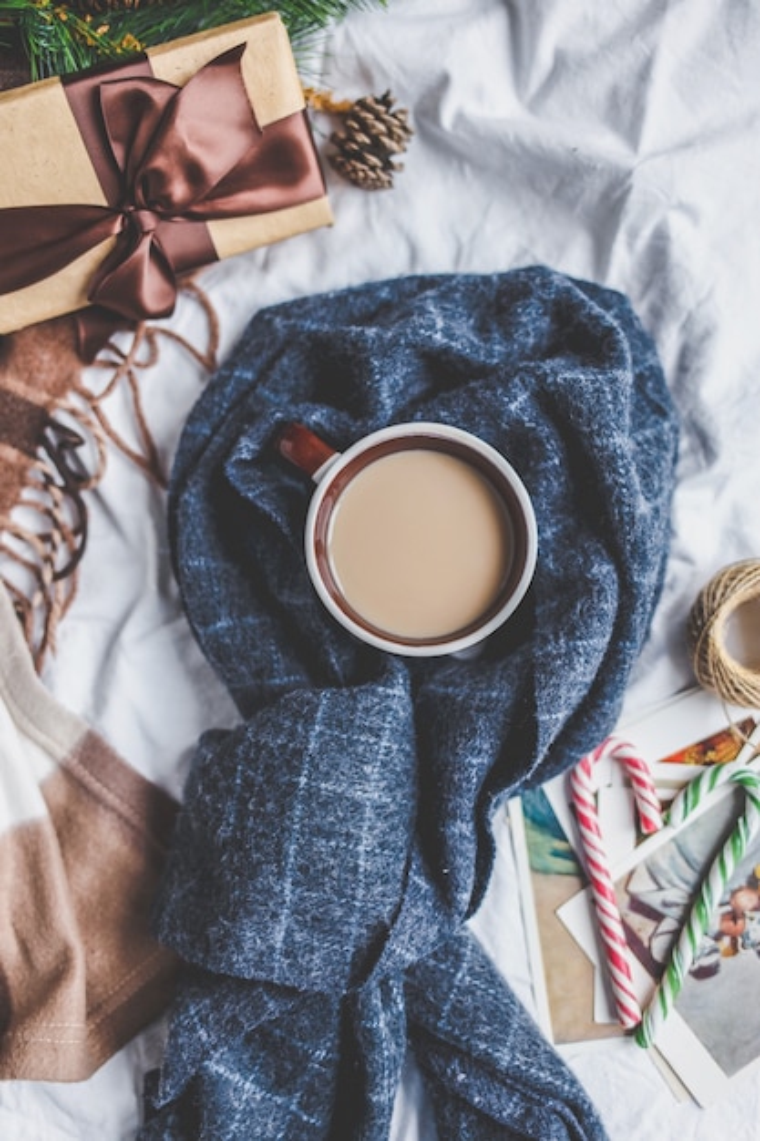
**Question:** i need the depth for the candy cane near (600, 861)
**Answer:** About 68.6 centimetres.

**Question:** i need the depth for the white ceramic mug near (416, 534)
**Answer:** About 64.4 centimetres.

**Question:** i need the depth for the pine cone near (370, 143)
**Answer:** About 70.4 centimetres.

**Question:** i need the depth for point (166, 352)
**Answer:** About 71.7 centimetres.

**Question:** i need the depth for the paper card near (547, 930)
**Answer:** About 69.3 centimetres.

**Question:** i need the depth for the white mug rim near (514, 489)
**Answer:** About 63.8 centimetres.

